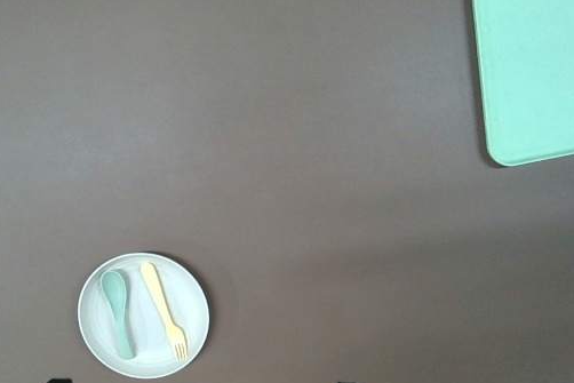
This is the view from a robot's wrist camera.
The plate @ column 154, row 360 measures 8 inches across.
distance from the fork @ column 175, row 335 to the plate @ column 154, row 360 is roughly 2 inches
